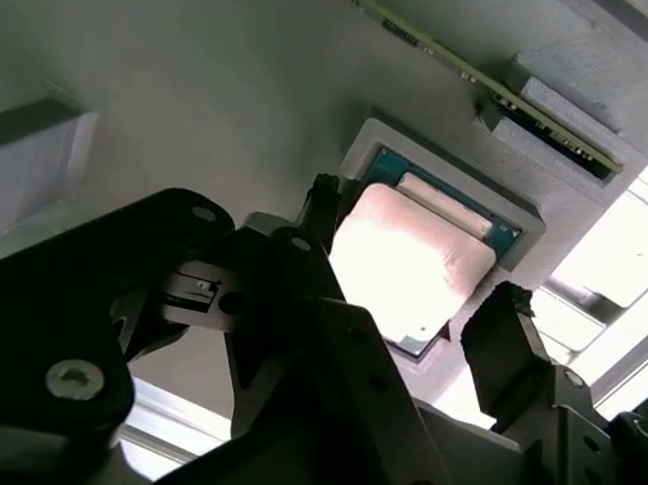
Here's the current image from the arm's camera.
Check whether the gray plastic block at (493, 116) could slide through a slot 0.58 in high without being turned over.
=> Nope.
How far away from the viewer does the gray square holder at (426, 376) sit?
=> 7.4 in.
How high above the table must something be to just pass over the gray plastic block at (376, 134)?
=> 0.6 in.
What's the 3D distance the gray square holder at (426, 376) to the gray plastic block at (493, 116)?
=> 3.9 in.
